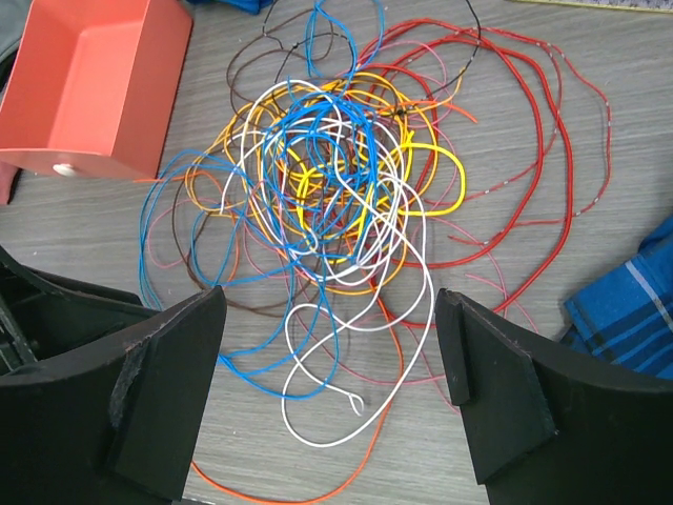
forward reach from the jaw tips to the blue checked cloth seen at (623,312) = 45 mm
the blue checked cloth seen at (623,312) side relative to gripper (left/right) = right
